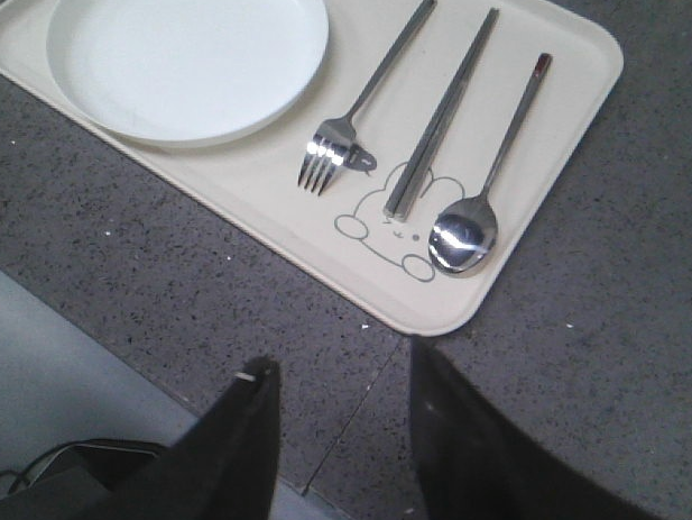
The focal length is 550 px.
Prompt: Estimate the distance between the camera and the surface at (160,330).
Response: 0.302 m

Prompt: Estimate the distance between the camera and the surface at (416,255).
Response: 0.323 m

Prompt: Estimate the distance between the camera and the surface at (217,26).
Response: 0.384 m

Prompt: Estimate the distance between the camera and the surface at (553,56).
Response: 0.388 m

Prompt: Estimate the distance between the camera and the surface at (474,366).
Response: 0.299 m

Prompt: Estimate the distance between the camera and the surface at (603,265).
Response: 0.326 m

